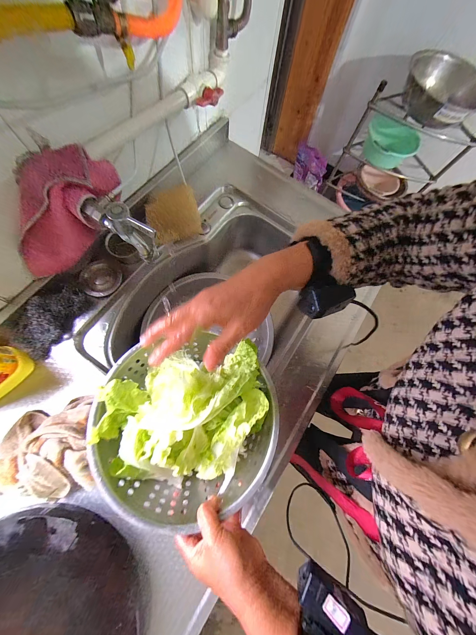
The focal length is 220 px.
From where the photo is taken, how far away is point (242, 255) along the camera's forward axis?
0.722 metres

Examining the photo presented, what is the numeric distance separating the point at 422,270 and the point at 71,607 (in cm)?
64.7

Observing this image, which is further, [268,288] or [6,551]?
[6,551]

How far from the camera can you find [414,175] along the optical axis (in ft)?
3.701

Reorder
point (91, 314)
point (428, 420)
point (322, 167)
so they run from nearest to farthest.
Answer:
1. point (428, 420)
2. point (91, 314)
3. point (322, 167)

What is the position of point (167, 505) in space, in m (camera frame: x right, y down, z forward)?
(-0.099, 0.264, 0.309)

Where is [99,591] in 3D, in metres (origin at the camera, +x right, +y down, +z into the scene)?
(-0.204, 0.402, 0.321)

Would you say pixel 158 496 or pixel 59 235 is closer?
pixel 158 496

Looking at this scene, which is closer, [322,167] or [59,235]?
[59,235]

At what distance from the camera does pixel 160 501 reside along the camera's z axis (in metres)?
0.311

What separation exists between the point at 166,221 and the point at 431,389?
528 millimetres

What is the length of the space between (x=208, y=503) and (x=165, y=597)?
21.7cm

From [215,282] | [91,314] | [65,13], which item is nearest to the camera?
[65,13]

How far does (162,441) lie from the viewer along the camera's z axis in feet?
0.945

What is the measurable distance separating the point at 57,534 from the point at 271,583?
0.322 metres

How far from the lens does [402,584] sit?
0.170 meters

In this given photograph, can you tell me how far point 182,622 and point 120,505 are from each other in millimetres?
251

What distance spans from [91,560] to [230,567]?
251mm

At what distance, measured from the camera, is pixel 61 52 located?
0.272 meters

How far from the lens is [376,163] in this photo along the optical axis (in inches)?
43.81

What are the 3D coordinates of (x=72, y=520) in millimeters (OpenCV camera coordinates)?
(-256, 314, 339)

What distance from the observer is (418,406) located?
204 millimetres

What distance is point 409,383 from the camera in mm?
223
